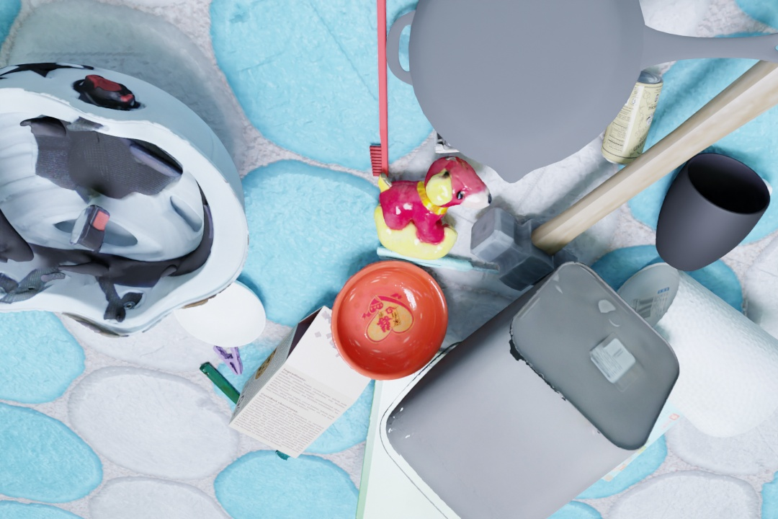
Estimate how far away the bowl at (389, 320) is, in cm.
72.6
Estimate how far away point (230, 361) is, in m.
0.808
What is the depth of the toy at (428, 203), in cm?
65.9
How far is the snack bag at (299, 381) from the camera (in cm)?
79.0
